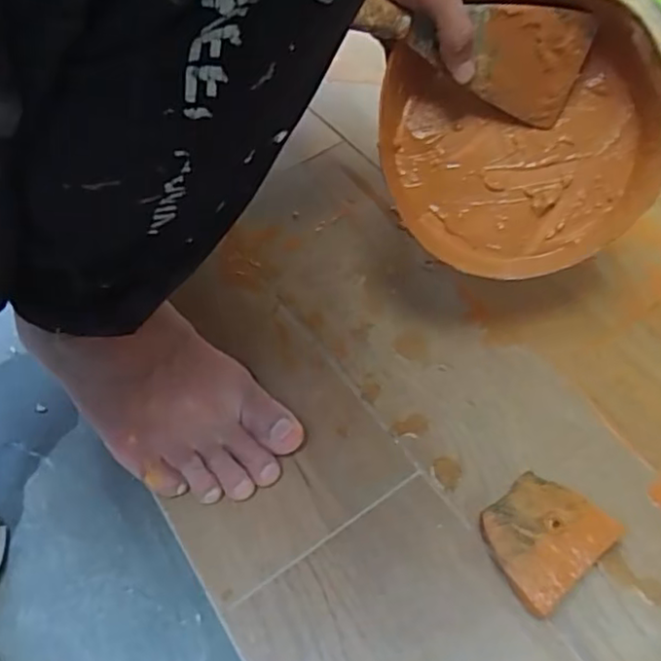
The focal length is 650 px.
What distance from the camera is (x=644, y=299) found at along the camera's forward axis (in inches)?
18.99

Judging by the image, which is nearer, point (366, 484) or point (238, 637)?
point (238, 637)

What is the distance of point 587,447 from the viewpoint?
418mm

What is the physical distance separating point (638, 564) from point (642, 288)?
210 mm

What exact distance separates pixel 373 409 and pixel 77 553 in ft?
0.906

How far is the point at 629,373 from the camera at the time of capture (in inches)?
17.49

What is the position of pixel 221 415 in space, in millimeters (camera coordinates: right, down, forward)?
(-72, 56, 430)

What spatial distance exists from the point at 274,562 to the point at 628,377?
0.874 ft

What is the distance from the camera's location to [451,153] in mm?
458

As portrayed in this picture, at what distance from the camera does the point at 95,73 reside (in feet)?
0.627

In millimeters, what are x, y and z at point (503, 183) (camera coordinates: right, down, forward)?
(121, -103, 451)

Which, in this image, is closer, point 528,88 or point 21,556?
point 528,88

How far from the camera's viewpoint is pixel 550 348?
18.18 inches

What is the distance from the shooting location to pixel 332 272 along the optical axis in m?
0.519

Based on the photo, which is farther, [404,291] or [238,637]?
[404,291]

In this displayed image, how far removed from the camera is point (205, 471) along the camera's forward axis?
41.6 centimetres

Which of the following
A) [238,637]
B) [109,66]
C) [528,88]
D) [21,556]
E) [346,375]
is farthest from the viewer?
[21,556]

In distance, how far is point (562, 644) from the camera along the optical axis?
0.357 metres

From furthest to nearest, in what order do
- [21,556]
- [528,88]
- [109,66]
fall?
[21,556] → [528,88] → [109,66]

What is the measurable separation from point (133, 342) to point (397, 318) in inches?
7.56

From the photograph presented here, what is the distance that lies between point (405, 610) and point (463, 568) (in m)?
0.043

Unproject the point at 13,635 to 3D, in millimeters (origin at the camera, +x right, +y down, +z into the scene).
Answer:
(-238, 228, 490)

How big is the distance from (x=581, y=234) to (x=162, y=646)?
0.419 m
